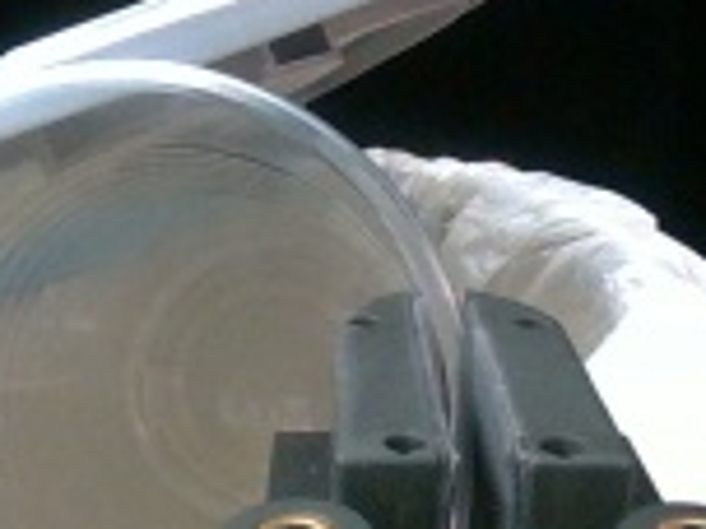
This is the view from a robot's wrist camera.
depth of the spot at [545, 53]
1.216 metres
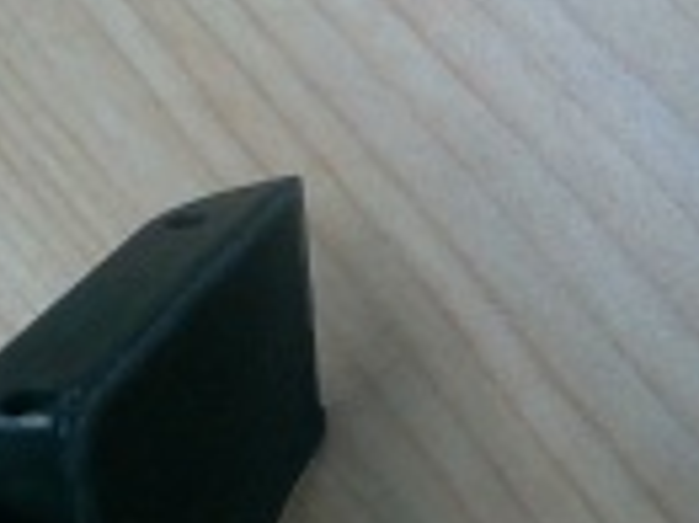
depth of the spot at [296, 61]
0.126 metres
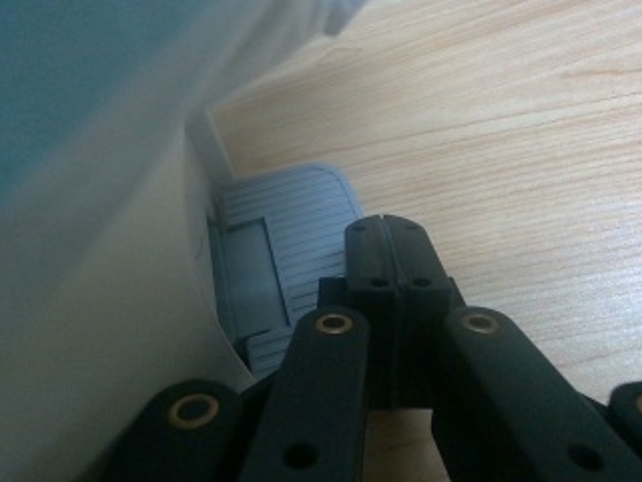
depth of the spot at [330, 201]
0.118 metres
